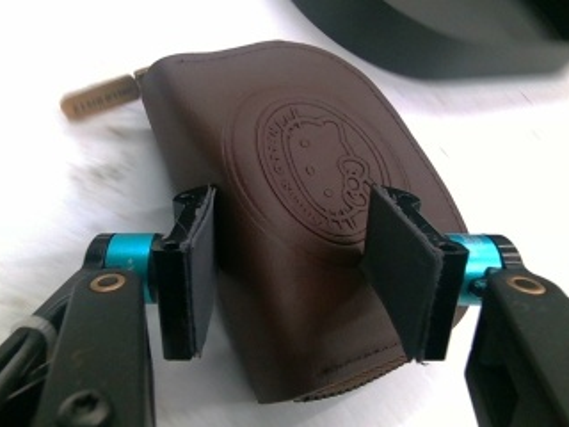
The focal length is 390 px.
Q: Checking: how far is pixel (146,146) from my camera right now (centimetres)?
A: 12.7
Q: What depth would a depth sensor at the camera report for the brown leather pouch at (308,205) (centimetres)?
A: 10.3
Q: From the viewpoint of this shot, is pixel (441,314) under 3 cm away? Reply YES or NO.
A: NO.
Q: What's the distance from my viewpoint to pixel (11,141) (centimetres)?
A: 10.8
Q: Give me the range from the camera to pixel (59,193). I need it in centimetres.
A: 10.7
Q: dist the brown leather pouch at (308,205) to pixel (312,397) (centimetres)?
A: 4.8
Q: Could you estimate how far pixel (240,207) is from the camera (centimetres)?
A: 9.5
